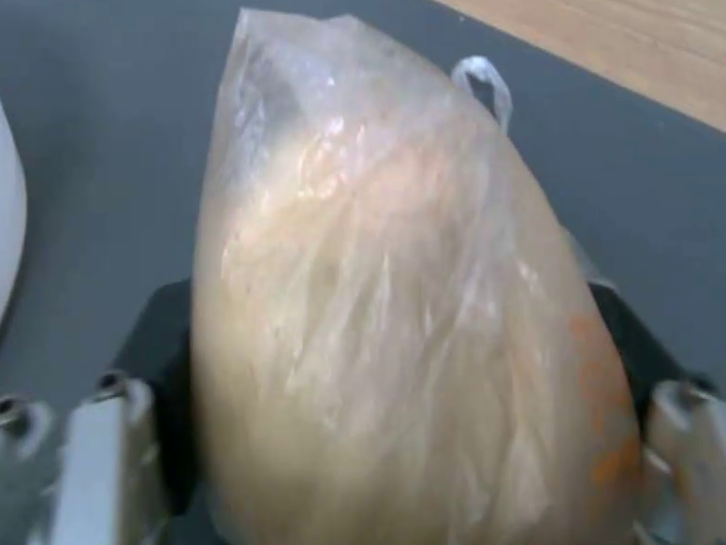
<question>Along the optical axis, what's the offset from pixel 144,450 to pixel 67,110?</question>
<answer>3.7 inches</answer>
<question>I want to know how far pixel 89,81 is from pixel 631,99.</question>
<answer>8.2 inches</answer>
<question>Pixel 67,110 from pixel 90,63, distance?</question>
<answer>1.0 inches</answer>
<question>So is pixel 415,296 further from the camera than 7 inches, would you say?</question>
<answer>no</answer>
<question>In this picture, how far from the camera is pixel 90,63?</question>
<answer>7.4 inches</answer>
